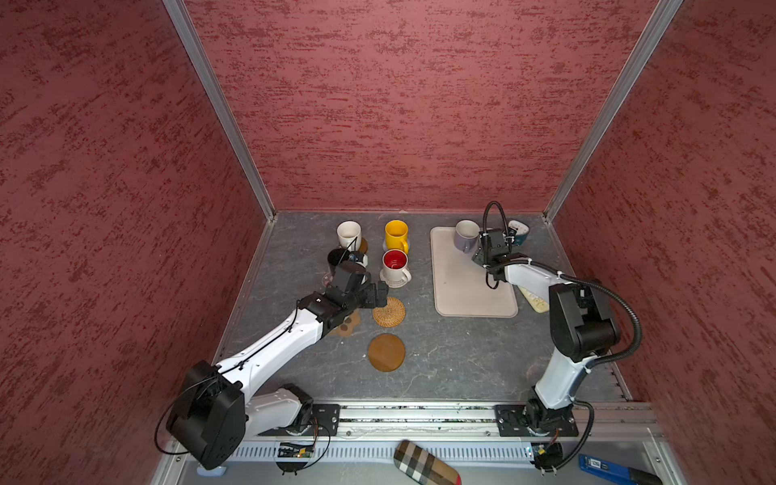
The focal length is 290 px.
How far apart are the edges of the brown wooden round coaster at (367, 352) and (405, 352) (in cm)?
11.3
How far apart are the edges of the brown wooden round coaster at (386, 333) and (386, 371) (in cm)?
10.7
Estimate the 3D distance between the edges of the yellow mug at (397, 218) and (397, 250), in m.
0.12
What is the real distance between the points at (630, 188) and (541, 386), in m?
0.62
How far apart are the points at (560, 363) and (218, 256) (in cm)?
97.2
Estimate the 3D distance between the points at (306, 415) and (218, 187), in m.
0.72
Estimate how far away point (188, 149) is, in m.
0.79
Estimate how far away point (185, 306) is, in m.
0.78
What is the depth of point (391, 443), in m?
0.73
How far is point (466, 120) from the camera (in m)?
0.94
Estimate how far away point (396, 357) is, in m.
0.86
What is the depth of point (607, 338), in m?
0.51
